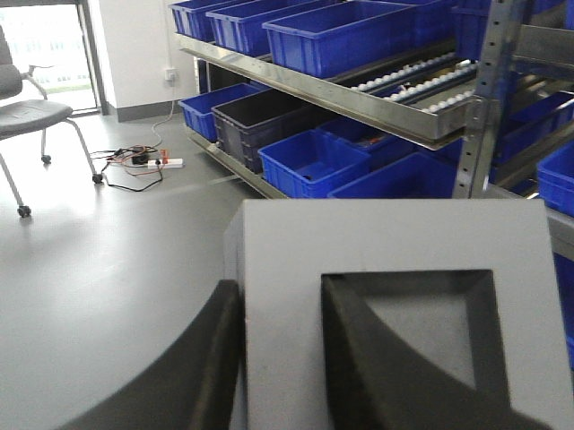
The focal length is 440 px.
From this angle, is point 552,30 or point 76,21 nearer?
point 552,30

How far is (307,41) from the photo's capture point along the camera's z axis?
4.885 feet

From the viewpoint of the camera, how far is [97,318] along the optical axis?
1.587 meters

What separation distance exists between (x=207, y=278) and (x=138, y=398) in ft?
5.753

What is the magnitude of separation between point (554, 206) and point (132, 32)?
3003 millimetres

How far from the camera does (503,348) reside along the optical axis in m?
0.121

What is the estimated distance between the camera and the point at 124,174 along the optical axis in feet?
8.589

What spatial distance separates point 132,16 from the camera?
317.9cm

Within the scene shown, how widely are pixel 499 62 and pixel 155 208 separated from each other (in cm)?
170.4

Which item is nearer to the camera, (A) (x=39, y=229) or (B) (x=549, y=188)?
(B) (x=549, y=188)

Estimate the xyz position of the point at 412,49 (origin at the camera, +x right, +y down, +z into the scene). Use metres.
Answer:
(0.506, -0.550, 1.670)

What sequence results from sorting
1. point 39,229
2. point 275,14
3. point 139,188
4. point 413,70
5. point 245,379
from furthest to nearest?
point 139,188 > point 39,229 > point 275,14 > point 413,70 > point 245,379

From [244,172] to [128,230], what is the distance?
61.6cm

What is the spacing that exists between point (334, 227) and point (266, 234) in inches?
0.75

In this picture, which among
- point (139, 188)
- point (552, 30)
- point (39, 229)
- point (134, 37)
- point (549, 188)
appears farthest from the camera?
point (134, 37)

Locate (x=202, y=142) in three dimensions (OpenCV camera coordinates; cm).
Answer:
(-44.1, -31.5, 261.0)

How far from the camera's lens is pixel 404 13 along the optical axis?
5.217 feet

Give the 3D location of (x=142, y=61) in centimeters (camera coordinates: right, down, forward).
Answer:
(-101.1, -101.3, 333.9)

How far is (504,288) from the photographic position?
12.5 centimetres

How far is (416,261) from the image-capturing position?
0.406ft

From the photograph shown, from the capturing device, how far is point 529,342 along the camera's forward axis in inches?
4.84

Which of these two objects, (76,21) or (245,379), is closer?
(245,379)

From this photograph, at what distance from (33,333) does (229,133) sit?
1193mm
